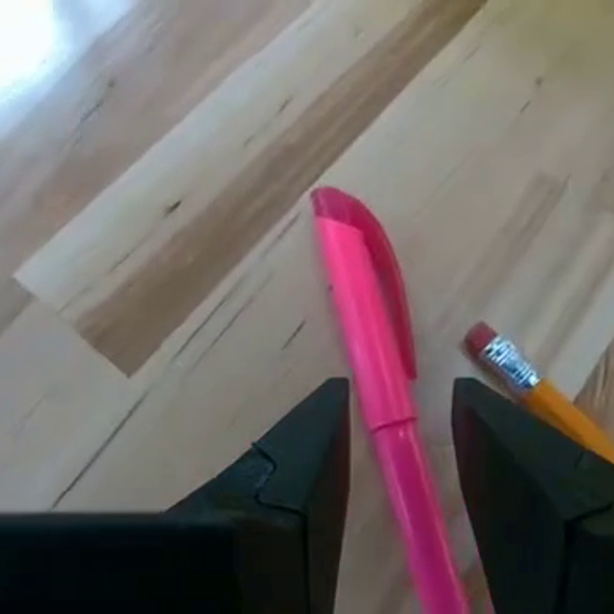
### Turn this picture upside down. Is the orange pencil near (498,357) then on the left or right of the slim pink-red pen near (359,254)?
left

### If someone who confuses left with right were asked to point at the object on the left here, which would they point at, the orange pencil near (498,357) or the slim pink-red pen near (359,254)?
the orange pencil

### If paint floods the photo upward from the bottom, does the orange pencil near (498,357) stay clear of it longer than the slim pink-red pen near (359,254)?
no

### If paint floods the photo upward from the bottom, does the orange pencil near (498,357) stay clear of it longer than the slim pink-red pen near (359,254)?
no

